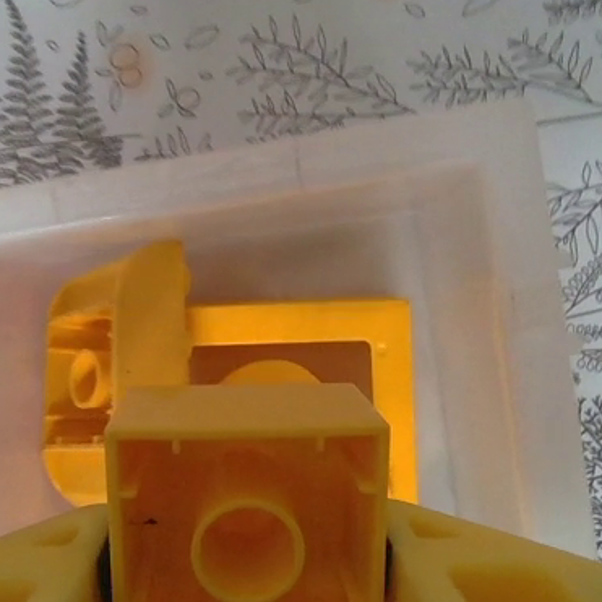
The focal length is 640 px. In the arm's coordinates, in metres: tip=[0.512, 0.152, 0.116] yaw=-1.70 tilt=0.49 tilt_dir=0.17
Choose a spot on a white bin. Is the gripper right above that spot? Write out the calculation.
White bin: at (200, 177)
Going straight down, the gripper lands at: (243, 531)
Offset right in the image ≈ -0.009 m
Offset up in the image ≈ 0.056 m
Image right, in the arm's axes = (cos(yaw), sin(yaw)) = (cos(-1.70), sin(-1.70)) = (-0.129, -0.992)
Image up, in the arm's axes = (-sin(yaw), cos(yaw)) = (0.992, -0.129)
Move = offset right × image right + offset up × image up = -0.009 × (-0.129, -0.992) + 0.056 × (0.992, -0.129) = (0.057, 0.002) m
Goal = tip + move = (0.512, 0.152) + (0.057, 0.002) = (0.569, 0.154) m
Distance to move = √(0.057² + 0.002²) = 0.057 m
Lined up (within 0.02 m)? 0.057 ≥ 0.02, so no
